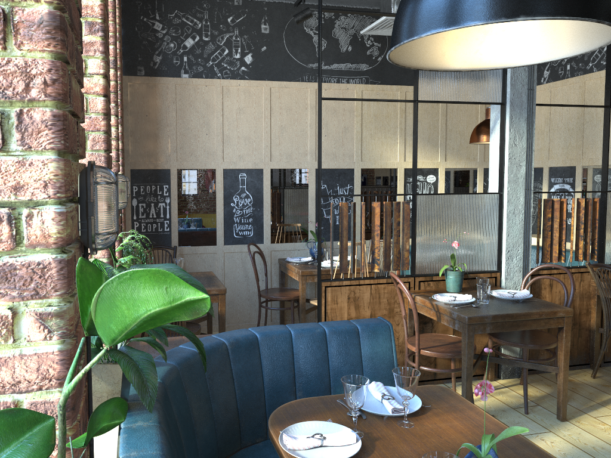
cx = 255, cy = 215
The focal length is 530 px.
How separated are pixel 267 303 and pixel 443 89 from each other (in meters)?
2.61

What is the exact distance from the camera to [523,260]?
3979 mm

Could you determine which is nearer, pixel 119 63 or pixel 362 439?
pixel 362 439

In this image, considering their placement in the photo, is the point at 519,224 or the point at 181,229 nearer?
the point at 519,224

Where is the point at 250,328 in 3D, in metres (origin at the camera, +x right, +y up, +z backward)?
(-0.02, -0.55, -2.54)

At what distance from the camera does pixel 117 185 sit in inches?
34.0

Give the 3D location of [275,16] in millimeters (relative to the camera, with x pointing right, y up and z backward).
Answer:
(193, 1990, -5270)

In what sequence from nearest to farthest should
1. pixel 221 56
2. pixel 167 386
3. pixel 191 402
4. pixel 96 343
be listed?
pixel 96 343 → pixel 167 386 → pixel 191 402 → pixel 221 56

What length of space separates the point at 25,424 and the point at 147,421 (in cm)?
129

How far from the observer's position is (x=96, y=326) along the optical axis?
37cm

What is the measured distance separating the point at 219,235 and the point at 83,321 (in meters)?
4.88

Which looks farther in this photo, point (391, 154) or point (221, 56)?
point (391, 154)

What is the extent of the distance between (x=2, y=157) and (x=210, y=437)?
1766mm

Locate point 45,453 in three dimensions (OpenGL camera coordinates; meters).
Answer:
(-0.15, -0.17, -0.36)

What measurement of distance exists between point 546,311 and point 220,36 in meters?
3.72

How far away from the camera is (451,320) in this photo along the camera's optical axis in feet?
10.7

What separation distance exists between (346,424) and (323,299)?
1.80m

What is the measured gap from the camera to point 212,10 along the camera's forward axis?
5.13 m

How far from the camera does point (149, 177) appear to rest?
5.08m

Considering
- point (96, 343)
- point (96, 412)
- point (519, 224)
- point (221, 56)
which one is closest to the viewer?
point (96, 412)

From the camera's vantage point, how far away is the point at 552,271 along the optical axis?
408cm

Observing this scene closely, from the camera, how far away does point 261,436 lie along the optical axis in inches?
93.4

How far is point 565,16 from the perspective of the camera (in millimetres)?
1076
